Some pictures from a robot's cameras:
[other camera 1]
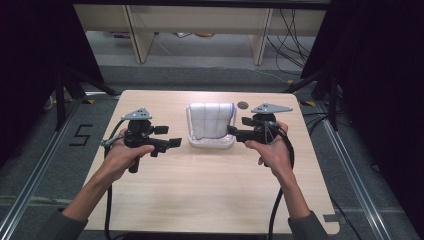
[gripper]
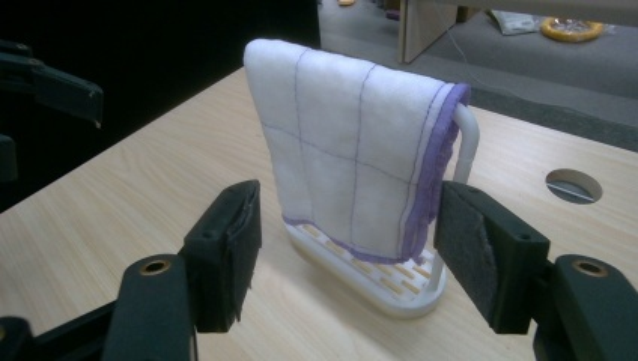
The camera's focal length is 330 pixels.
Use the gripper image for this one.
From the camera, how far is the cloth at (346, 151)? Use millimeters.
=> 197 mm or so.
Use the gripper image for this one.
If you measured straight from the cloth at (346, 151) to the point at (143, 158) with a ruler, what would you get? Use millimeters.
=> I get 384 mm.
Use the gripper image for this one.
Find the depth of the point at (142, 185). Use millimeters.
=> Roughly 432 mm.
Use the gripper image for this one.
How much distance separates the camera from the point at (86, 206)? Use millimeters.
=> The depth is 419 mm.
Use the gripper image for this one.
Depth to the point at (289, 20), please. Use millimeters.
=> 1408 mm, roughly.
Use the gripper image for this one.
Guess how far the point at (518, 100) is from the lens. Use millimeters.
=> 1399 mm.
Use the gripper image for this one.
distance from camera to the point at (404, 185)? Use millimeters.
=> Estimated at 186 mm.
